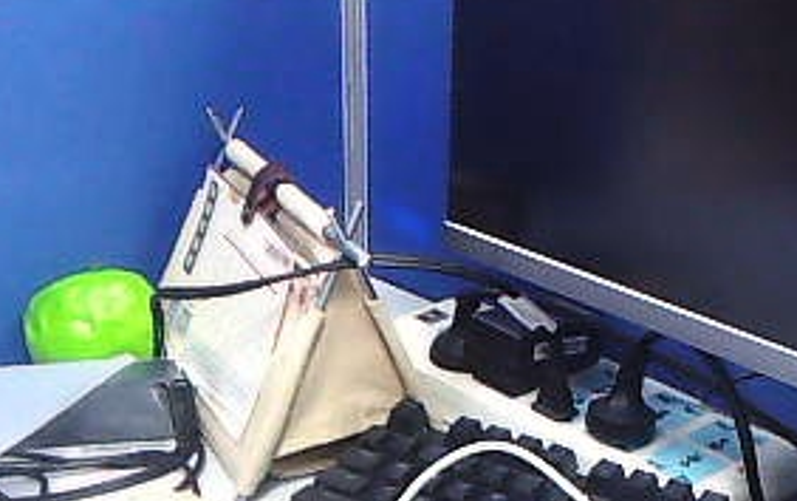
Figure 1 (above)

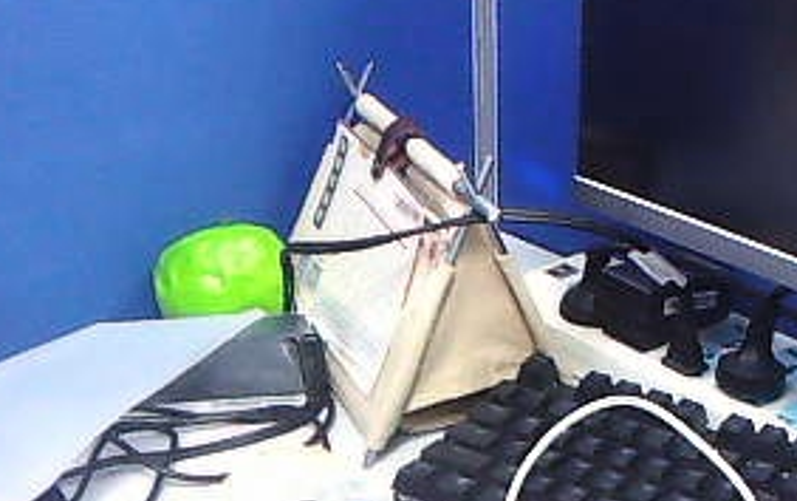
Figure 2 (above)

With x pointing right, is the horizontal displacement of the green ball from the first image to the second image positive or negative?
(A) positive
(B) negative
A
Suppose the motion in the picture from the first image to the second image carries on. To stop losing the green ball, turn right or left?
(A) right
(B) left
A
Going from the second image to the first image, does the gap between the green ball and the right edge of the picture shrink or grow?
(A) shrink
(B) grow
B
